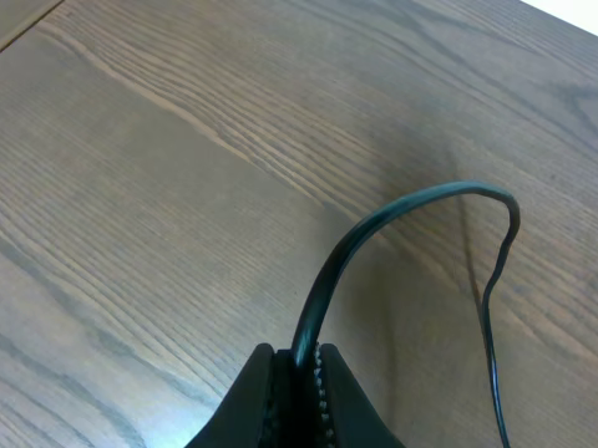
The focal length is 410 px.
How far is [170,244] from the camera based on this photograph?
0.353 metres

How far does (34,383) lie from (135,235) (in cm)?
13.7

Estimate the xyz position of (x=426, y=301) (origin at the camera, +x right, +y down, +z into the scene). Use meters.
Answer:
(0.107, 0.066, 0.341)

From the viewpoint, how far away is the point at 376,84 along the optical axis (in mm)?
422

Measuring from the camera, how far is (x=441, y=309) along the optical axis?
33.9 centimetres

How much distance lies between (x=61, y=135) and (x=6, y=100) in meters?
0.076

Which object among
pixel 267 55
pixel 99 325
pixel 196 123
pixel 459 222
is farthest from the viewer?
pixel 267 55

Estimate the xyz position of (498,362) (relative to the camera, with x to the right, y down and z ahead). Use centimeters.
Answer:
(16.1, 11.2, 32.5)

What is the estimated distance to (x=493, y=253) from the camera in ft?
1.176

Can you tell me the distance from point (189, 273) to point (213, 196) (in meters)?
0.074

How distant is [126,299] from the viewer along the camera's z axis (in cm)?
33.4

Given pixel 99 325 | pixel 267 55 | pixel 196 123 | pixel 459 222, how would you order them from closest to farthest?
pixel 99 325, pixel 459 222, pixel 196 123, pixel 267 55

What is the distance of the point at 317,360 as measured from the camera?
9.2cm

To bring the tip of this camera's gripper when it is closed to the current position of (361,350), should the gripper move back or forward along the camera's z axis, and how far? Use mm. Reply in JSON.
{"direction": "forward", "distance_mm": 230}

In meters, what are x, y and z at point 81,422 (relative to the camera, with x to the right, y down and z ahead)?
(-0.164, 0.150, 0.300)

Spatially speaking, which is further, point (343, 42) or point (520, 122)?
point (343, 42)

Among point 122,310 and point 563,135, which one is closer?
point 122,310

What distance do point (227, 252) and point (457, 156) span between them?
23.8 centimetres

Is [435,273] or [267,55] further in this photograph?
[267,55]

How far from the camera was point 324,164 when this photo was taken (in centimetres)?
38.5

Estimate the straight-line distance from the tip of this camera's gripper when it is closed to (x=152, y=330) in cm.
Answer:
26.4

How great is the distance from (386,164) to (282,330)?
0.183 meters

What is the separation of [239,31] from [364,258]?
0.935 feet

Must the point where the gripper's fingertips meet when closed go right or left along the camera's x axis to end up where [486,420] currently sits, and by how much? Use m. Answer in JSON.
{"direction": "right", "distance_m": 0.146}

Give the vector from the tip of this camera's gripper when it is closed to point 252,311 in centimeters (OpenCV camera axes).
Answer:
(-3.7, 3.9, 23.8)

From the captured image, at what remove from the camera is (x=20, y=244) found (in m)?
0.349

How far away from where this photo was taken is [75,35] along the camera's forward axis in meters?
0.434
